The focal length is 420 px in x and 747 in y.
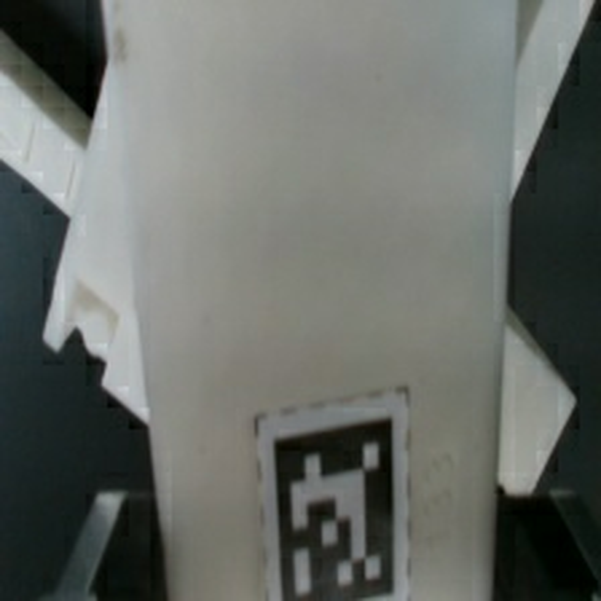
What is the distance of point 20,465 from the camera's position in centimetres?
24.7

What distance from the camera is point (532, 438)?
109mm

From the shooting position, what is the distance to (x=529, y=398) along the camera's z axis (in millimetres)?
107

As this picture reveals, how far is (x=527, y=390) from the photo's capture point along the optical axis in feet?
0.351

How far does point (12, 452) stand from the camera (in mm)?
246

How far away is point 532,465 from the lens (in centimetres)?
11.1

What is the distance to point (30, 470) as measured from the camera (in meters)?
0.248

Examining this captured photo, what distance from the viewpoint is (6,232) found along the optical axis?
0.219 metres

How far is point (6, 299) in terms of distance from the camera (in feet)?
0.748
